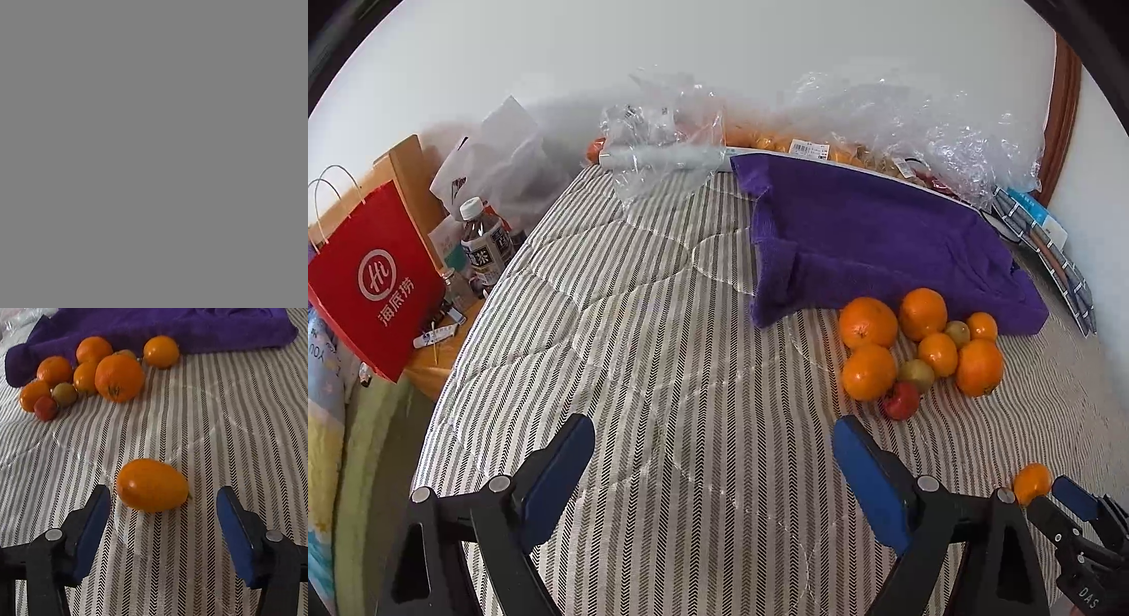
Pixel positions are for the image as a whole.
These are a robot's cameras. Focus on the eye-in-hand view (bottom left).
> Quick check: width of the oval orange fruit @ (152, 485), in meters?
It measures about 0.042 meters.
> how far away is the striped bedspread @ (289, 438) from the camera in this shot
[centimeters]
The depth is 15.0 centimeters.
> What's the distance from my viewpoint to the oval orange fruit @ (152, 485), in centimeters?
About 12.3 centimeters from the camera.
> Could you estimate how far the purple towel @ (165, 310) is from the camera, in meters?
Roughly 0.301 meters from the viewpoint.
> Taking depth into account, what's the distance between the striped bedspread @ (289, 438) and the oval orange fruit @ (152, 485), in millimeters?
I get 104 millimeters.
